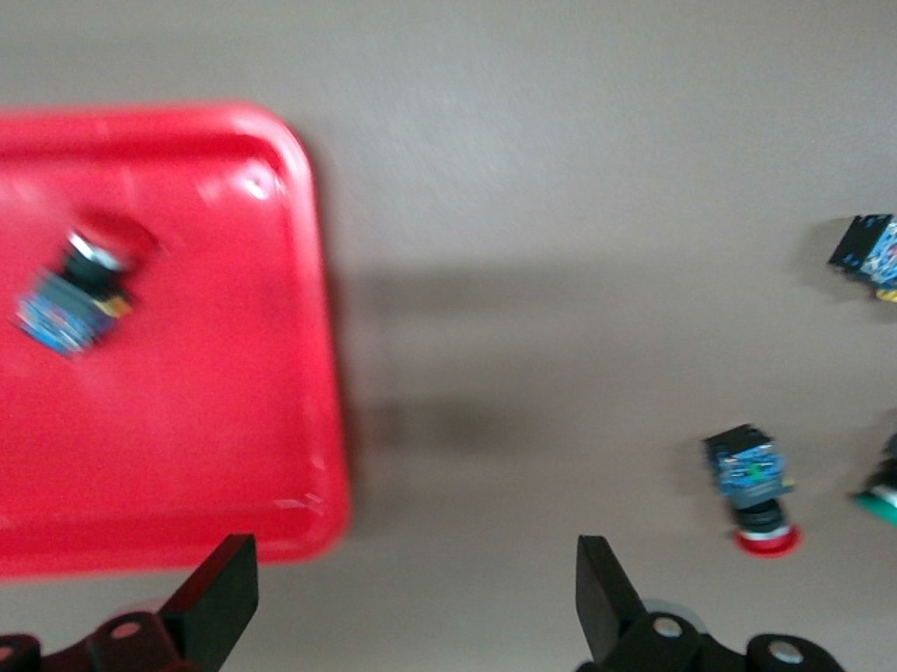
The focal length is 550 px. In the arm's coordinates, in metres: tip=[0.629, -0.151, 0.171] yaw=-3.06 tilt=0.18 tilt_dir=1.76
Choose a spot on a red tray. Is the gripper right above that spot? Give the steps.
Red tray: at (188, 433)
Going straight down, the gripper lands at: (430, 367)
Error right in the image ≈ -0.154 m
Error up in the image ≈ -0.040 m
Image right, in the arm's axes = (cos(yaw), sin(yaw)) = (cos(-3.06), sin(-3.06)) = (-0.997, -0.082)
Image up, in the arm's axes = (-sin(yaw), cos(yaw)) = (0.082, -0.997)
Move = error right × image right + error up × image up = -0.154 × (-0.997, -0.082) + (-0.040) × (0.082, -0.997) = (0.150, 0.053) m
New position = tip + move = (0.629, -0.151) + (0.150, 0.053) = (0.779, -0.098) m
Distance to move = √(0.150² + 0.053²) = 0.159 m
Lined up (within 0.02 m)? 0.159 ≥ 0.02, so no
